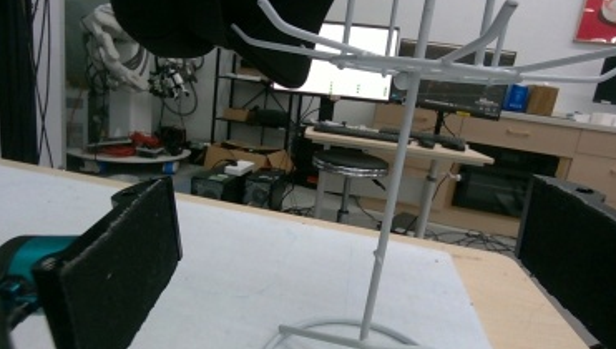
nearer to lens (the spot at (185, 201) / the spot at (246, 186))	spot at (185, 201)
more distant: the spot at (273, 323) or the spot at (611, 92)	spot at (611, 92)
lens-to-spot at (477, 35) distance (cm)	283
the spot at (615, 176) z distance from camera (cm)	227
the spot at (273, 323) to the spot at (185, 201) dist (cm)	29
